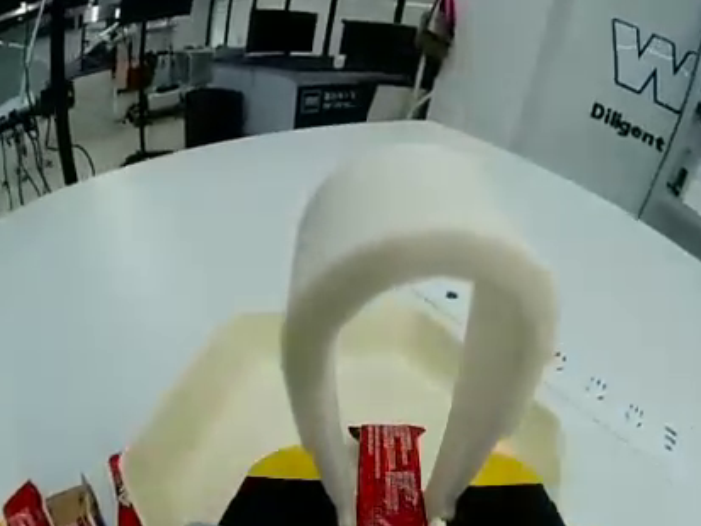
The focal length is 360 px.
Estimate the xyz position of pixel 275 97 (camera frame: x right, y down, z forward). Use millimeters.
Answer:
(-464, -993, 1961)

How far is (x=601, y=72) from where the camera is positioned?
5.373 ft

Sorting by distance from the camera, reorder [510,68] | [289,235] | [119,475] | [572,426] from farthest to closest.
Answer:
[510,68]
[289,235]
[572,426]
[119,475]

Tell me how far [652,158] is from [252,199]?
239.5 centimetres

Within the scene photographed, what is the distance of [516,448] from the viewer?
166mm

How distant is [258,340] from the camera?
0.211 m

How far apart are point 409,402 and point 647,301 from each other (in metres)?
0.369

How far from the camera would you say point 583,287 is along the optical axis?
341mm

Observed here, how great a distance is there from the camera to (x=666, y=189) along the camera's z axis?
4.125 feet

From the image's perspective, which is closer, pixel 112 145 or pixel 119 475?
pixel 119 475

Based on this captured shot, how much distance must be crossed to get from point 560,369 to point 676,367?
170 millimetres

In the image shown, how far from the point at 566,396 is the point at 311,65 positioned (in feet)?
7.388

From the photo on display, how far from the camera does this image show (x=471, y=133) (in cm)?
222.5

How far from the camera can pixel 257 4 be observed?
4084 mm

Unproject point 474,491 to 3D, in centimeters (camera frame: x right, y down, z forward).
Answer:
(2.9, 5.6, 7.1)

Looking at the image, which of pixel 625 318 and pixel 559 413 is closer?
pixel 559 413

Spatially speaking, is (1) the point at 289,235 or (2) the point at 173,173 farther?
(2) the point at 173,173

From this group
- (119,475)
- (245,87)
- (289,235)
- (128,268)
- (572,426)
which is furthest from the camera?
(245,87)

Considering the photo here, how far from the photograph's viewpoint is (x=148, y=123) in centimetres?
322.9

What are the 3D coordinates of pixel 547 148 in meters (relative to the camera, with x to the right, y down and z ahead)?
(1.322, -0.812, 2.100)

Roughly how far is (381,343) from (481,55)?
2.383 m

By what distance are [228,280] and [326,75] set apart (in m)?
1.912

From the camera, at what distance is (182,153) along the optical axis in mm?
514
